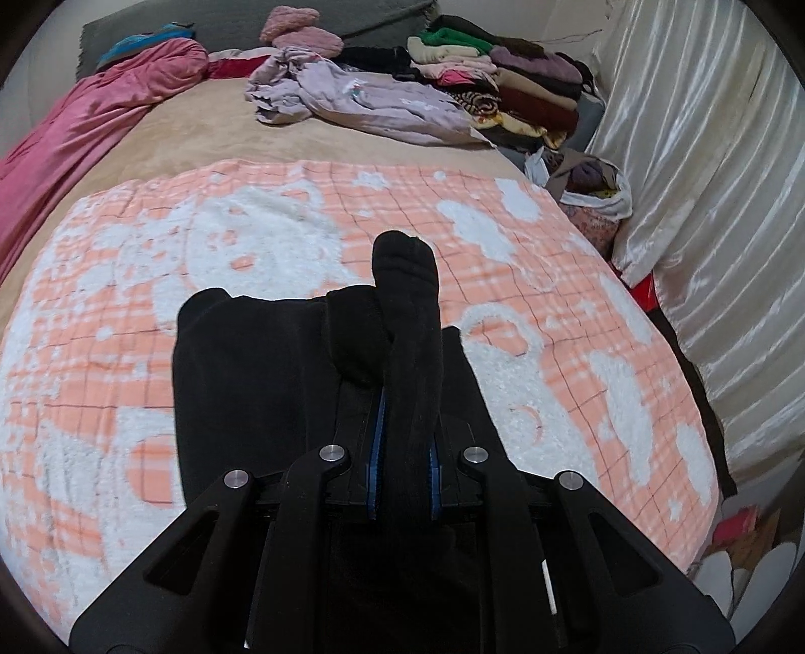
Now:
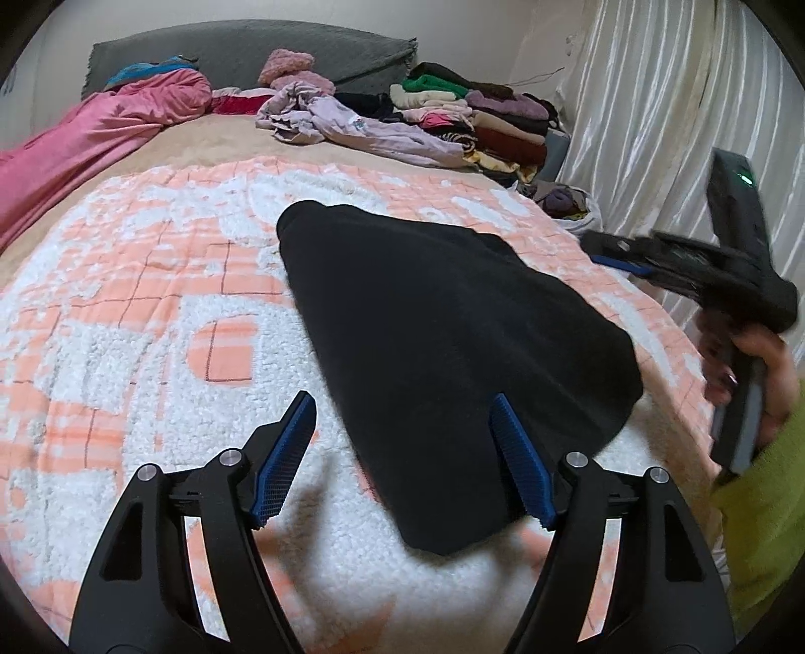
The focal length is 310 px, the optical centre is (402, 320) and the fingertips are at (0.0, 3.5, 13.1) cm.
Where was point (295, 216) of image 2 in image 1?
[190, 317]
